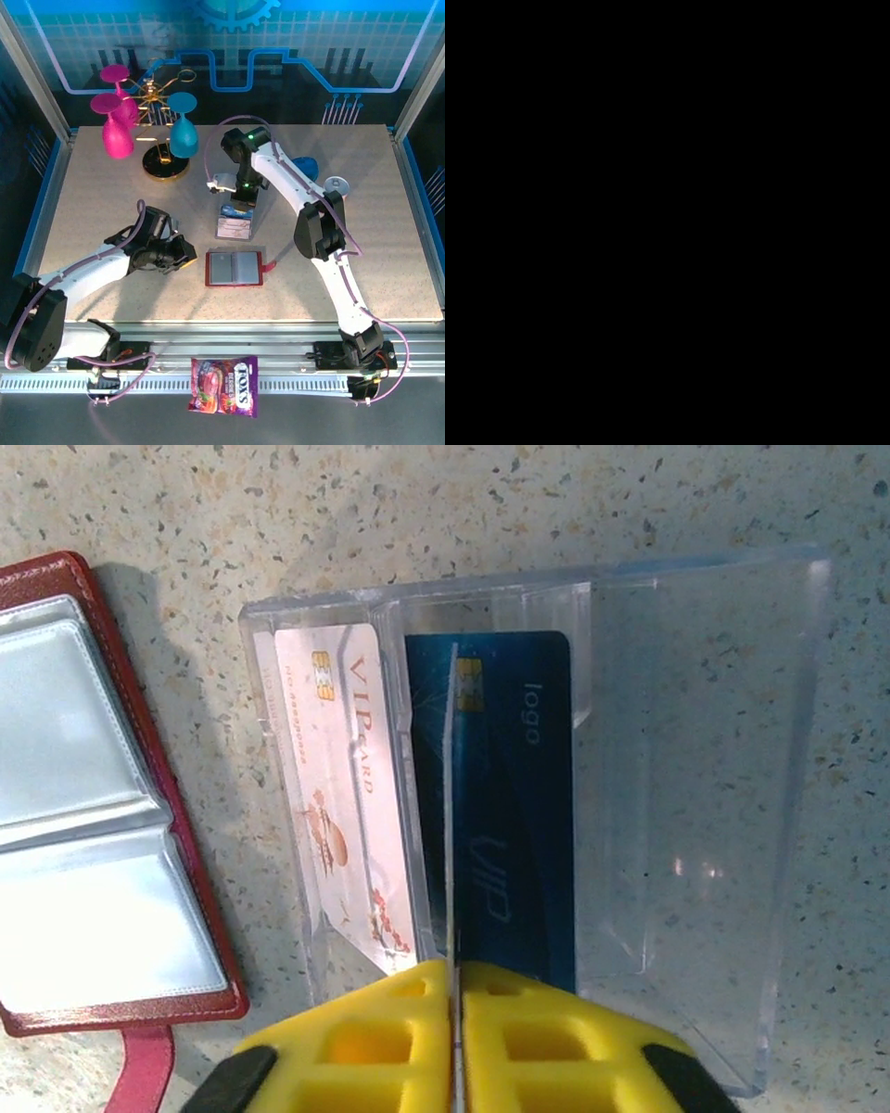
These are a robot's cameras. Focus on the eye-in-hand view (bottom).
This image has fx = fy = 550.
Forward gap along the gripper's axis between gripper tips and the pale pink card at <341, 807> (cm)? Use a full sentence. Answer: The forward offset of the pale pink card at <341, 807> from the gripper's fingertips along the gripper's pointing direction is 5.3 centimetres.
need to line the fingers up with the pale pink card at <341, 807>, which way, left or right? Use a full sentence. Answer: To grasp the pale pink card at <341, 807>, the jaws have to slide left.
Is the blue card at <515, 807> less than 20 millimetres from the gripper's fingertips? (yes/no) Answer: no
